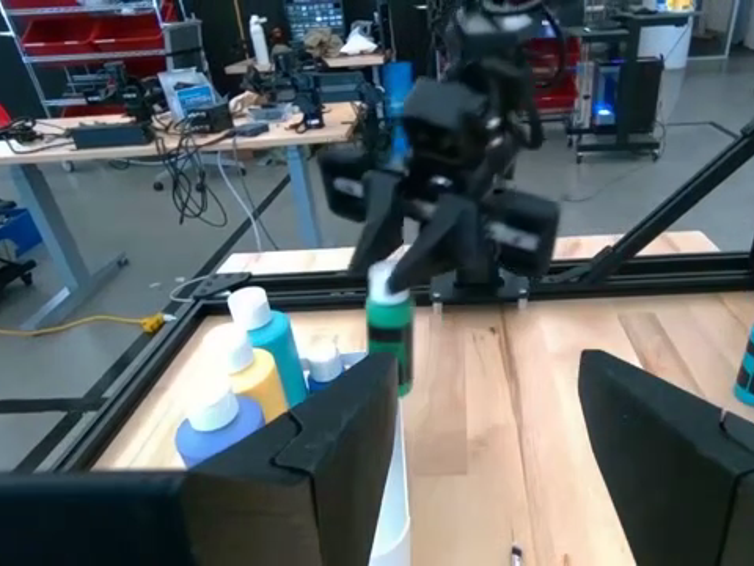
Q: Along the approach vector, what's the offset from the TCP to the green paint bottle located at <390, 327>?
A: Looks like 21 centimetres.
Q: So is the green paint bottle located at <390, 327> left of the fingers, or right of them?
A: I'd say left.
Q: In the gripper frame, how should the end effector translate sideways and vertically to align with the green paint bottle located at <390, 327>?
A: Move the gripper 5 centimetres left and 9 centimetres down.
